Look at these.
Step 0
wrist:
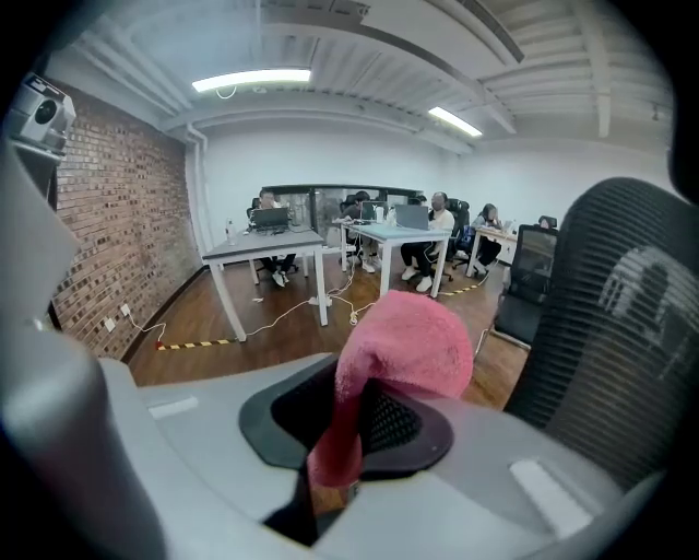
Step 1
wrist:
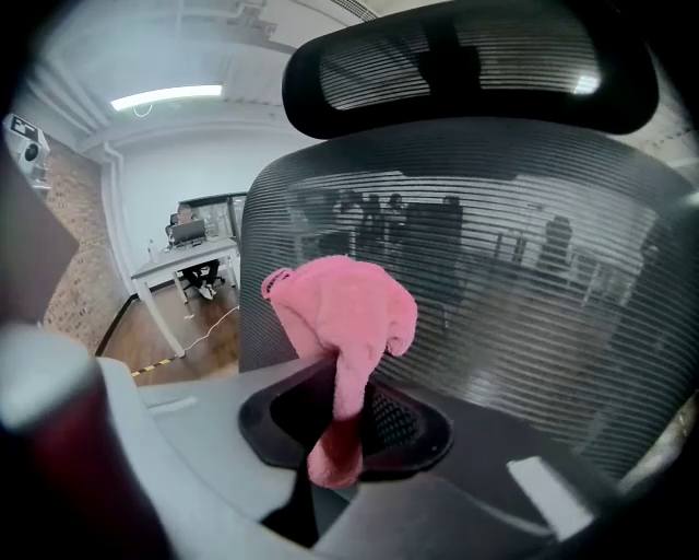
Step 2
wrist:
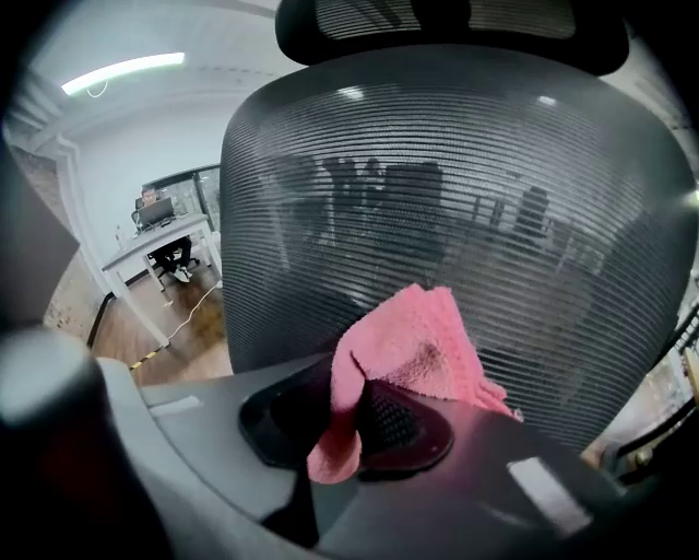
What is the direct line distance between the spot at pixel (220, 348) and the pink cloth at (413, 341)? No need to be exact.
130 centimeters.
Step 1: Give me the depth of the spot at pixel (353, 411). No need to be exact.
8 centimeters.
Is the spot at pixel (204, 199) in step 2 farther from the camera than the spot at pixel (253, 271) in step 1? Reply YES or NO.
YES.
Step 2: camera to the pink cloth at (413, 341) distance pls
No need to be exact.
8 centimeters.
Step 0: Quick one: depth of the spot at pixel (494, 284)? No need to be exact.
202 centimeters.
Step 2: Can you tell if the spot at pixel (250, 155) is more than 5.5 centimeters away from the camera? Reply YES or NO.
YES.
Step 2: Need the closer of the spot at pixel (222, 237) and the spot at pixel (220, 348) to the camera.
The spot at pixel (222, 237).
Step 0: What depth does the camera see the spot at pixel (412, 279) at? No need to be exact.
215 centimeters.
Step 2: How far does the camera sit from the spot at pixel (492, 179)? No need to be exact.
6 centimeters.
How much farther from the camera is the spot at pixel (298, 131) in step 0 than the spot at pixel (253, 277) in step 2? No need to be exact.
211 centimeters.
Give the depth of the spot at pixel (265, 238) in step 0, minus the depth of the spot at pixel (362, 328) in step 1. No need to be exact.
109 centimeters.
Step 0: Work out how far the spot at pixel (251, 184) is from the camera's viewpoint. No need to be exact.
237 centimeters.
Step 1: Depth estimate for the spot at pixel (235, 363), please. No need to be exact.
96 centimeters.
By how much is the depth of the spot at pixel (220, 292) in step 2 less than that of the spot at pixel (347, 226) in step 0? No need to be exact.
61 centimeters.
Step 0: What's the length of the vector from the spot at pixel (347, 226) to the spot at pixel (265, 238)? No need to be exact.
106 centimeters.
